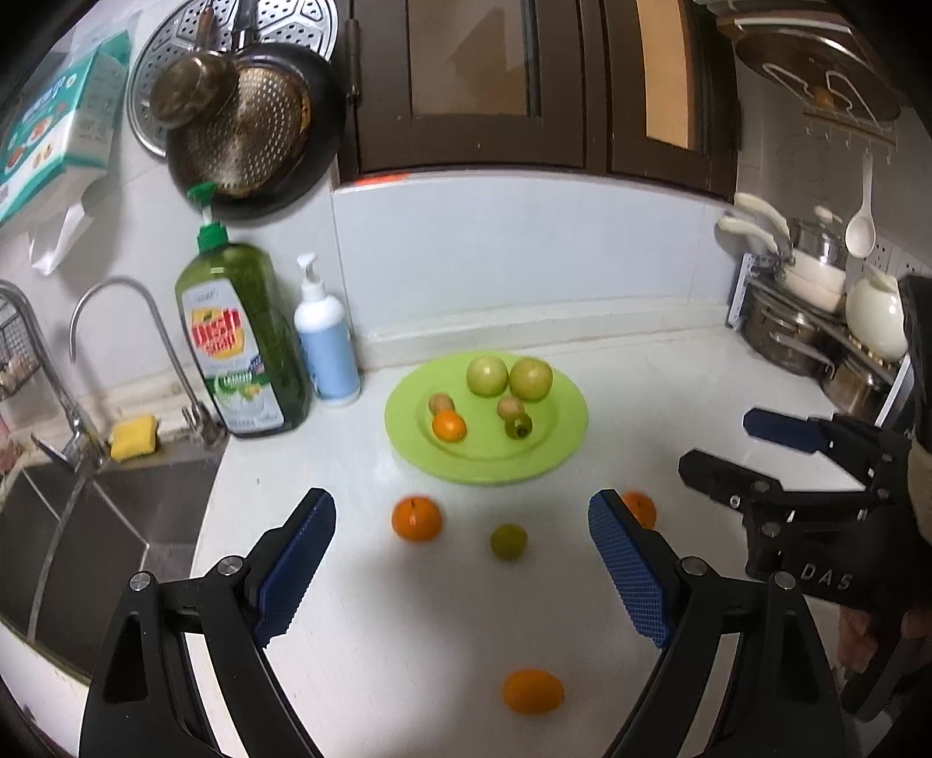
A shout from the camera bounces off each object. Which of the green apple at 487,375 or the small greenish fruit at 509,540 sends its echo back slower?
The green apple
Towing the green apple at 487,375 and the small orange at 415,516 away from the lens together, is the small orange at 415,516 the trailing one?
Yes
